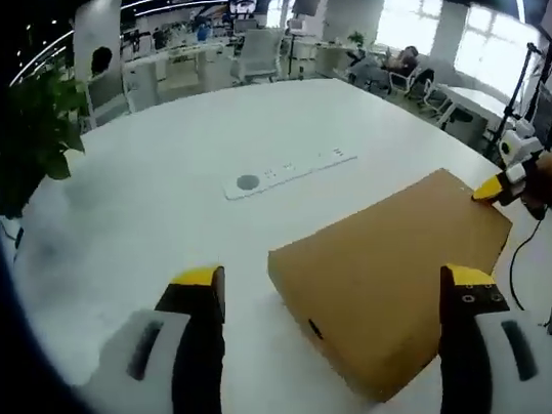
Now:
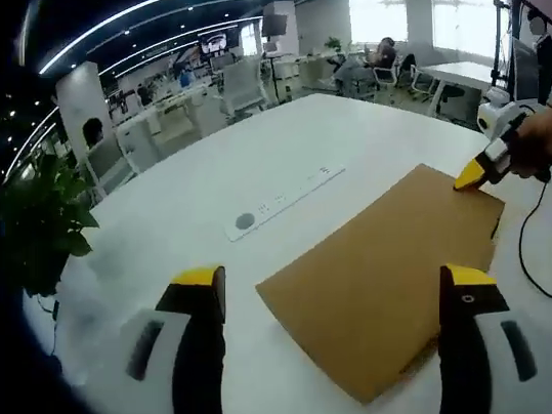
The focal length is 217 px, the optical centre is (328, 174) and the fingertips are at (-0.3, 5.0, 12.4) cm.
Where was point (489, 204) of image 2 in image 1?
[496, 222]
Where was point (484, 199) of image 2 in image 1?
[494, 216]
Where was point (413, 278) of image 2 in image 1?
[418, 277]
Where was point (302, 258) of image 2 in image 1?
[314, 236]
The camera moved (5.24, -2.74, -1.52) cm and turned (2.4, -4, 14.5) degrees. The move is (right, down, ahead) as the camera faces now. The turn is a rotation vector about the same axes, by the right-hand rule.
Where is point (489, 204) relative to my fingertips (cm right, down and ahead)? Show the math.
Same point in image 1: (496, 222)
Lens distortion: too large to triangulate
Depth ≈ 23.5 cm
Right of the camera ≈ 21.9 cm
Down from the camera ≈ 4.0 cm
From the fingertips = (right, down, depth) - fingertips = (21.9, 4.0, 23.5) - (-0.3, 5.0, 12.4) = (22.2, -1.0, 11.1) cm
Between the fingers? no
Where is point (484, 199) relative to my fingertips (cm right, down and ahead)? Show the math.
Same point in image 1: (494, 216)
Lens distortion: too large to triangulate
Depth ≈ 24.5 cm
Right of the camera ≈ 21.9 cm
Down from the camera ≈ 3.4 cm
From the fingertips = (right, down, depth) - fingertips = (21.9, 3.4, 24.5) - (-0.3, 5.0, 12.4) = (22.2, -1.6, 12.1) cm
Between the fingers? no
